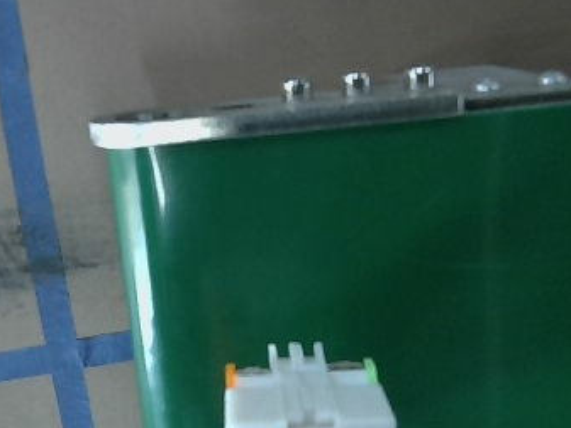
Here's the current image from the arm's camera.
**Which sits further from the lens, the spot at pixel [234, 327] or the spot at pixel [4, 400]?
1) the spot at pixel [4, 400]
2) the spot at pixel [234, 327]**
1

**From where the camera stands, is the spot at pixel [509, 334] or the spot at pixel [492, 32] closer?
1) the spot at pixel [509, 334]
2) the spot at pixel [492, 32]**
1

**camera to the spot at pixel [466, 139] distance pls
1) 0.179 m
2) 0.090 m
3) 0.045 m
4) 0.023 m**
1

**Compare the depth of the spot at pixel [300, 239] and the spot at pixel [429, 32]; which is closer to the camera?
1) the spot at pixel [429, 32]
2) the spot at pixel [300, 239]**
2

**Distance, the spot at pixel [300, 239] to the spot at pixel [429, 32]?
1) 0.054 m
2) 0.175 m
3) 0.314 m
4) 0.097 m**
4

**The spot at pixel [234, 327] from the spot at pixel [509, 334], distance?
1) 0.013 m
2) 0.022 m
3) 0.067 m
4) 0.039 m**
3

